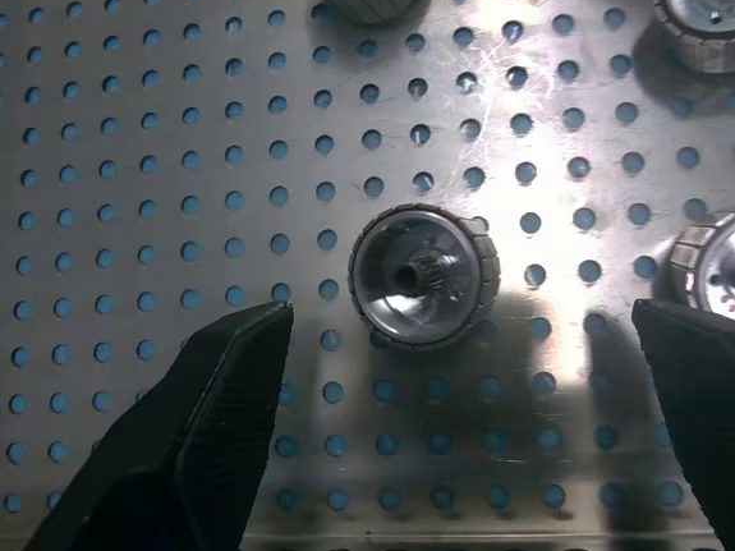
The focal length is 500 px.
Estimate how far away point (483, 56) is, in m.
0.151
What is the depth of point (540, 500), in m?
0.133
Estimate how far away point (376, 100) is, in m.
0.155
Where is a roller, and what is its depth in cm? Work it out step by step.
Position in the image: (423, 274)
Edges: (355, 244), (485, 309)
Span in the image = sqrt((485 - 355)^2 + (309 - 244)^2) = 145 px
Actual span: about 3.6 cm
Depth = focal length * actual span / span in the image = 500 * 3.6 / 145 = 12.4 cm
